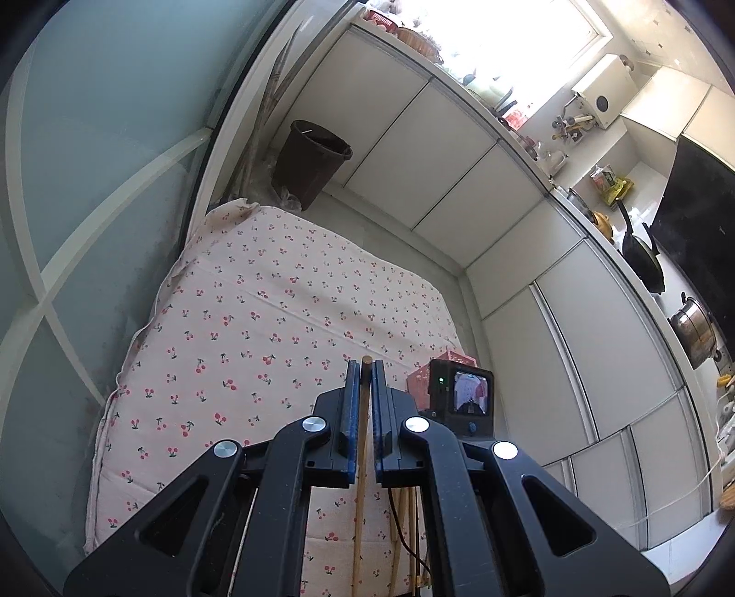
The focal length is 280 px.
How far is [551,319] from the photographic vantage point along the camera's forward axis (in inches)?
36.29

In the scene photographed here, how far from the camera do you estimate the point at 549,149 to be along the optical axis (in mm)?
1394

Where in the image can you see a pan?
(643,257)

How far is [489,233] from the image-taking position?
1.35 meters

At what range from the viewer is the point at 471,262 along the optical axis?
4.930ft

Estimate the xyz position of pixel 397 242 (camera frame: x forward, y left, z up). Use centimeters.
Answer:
(140.8, -15.3, 28.9)

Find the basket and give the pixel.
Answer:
(425, 374)

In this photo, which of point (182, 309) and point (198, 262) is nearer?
point (182, 309)

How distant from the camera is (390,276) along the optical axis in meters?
0.63

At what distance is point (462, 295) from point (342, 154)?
0.97 metres

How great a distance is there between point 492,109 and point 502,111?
6.28 inches

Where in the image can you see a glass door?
(101,161)

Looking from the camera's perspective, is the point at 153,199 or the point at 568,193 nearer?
the point at 153,199

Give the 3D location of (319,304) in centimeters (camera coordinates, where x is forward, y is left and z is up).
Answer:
(45.8, 7.8, -0.7)

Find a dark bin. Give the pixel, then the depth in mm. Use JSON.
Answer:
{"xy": [313, 161], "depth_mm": 869}

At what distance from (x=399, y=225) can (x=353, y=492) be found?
1.25 meters

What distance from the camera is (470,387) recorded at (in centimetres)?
27.6

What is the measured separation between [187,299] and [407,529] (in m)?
0.43

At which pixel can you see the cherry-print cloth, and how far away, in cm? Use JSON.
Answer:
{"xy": [257, 322], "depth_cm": 37.0}

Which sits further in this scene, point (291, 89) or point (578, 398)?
point (291, 89)

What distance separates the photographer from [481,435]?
0.25 m

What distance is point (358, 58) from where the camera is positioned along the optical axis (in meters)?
0.80

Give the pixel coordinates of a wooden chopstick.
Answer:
(363,441)
